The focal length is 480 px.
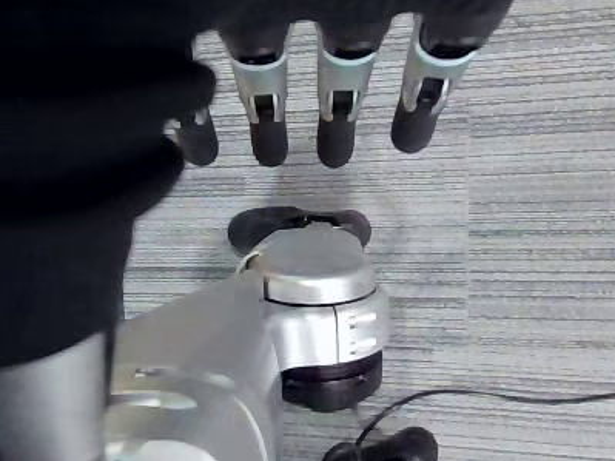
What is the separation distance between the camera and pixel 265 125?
19.0cm

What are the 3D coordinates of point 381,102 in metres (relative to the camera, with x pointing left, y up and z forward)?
(-0.089, 0.157, 0.618)

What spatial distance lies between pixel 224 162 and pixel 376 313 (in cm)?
38.7

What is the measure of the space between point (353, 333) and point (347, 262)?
0.051 metres

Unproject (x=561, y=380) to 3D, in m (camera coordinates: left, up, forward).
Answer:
(-0.309, -0.185, 0.626)

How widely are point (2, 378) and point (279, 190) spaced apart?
0.584 m

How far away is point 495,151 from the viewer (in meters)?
0.611

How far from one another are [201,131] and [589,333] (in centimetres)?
60.0

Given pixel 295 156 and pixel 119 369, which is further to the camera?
pixel 295 156

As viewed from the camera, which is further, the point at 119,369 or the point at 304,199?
the point at 304,199

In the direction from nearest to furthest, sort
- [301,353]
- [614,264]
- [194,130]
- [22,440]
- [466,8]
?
[22,440]
[466,8]
[194,130]
[301,353]
[614,264]

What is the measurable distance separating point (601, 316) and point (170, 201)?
563 millimetres

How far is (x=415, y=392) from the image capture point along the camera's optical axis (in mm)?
649

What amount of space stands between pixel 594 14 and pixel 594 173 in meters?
0.177

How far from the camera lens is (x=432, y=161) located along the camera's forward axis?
2.035 feet

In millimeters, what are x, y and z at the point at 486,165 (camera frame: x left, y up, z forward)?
(-213, 77, 614)

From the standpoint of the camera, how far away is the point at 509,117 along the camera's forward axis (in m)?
0.606

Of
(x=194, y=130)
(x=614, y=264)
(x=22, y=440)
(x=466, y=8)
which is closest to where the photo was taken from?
(x=22, y=440)

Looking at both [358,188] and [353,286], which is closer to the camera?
[353,286]

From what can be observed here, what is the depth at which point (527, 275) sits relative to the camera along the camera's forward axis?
62.0 cm

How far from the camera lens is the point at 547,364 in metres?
0.626

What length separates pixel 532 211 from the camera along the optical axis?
0.613 meters

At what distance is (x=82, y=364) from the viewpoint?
7.4 cm
